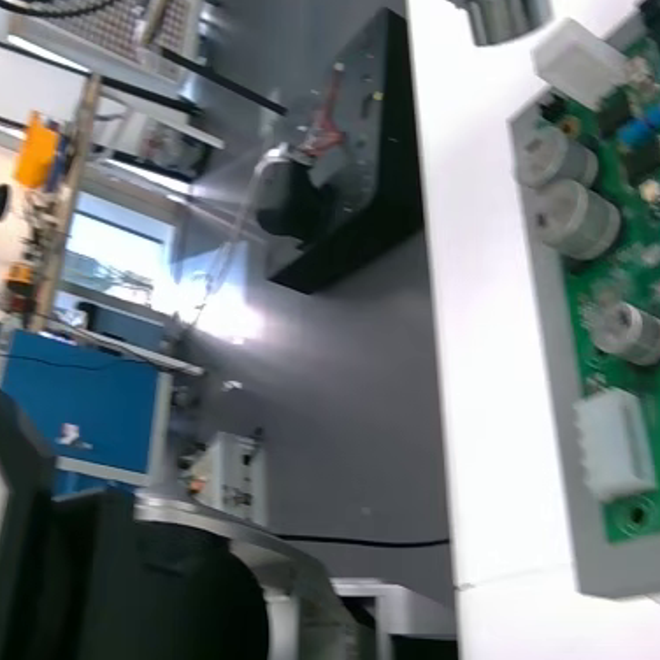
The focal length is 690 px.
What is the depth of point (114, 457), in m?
2.713
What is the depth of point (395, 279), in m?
1.921
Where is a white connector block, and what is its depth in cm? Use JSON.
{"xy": [613, 434], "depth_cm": 15.7}
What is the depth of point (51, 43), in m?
3.578
